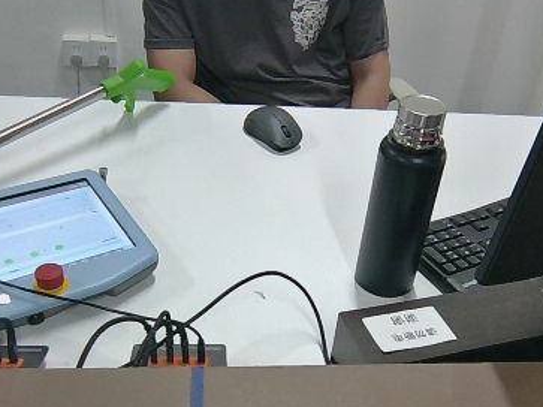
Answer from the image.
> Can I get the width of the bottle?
roughly 6.5 centimetres
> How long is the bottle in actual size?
roughly 21.0 centimetres
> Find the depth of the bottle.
roughly 67.3 centimetres
